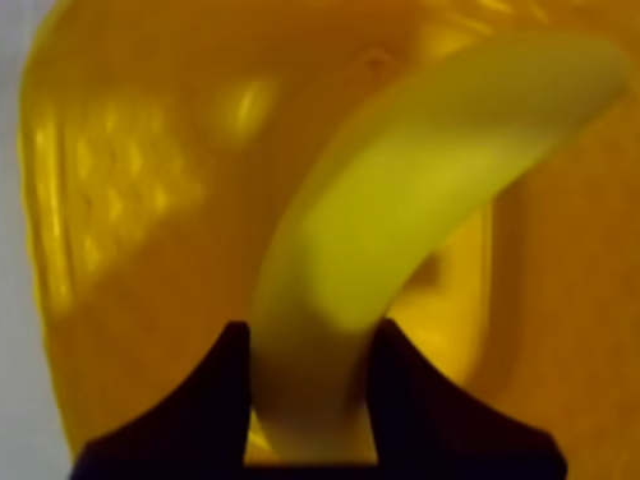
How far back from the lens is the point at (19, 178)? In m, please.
0.25 m
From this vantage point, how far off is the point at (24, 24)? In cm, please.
23 cm
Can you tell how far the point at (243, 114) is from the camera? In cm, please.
20 cm
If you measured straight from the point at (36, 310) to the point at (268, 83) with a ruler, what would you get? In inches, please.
8 in
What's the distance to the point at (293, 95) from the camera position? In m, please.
0.20 m
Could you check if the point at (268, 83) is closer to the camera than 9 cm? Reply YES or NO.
NO
